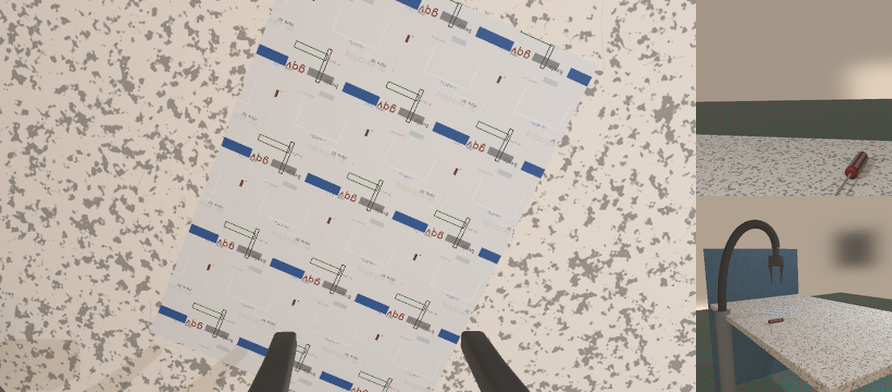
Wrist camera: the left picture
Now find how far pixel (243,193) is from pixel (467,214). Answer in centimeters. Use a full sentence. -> As the crow flies, pixel (467,214) to pixel (243,193) is 15.7 centimeters.
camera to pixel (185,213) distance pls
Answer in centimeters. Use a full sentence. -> Pixel (185,213) has a depth from the camera of 29.8 centimeters.
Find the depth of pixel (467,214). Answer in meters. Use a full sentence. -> Along the camera's viewing axis, pixel (467,214) is 0.293 meters out.
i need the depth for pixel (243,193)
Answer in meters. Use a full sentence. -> From the viewpoint of this photo, pixel (243,193) is 0.294 meters away.
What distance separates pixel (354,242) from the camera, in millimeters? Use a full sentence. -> The range from the camera to pixel (354,242) is 297 millimeters.
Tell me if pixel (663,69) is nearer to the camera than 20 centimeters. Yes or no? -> No
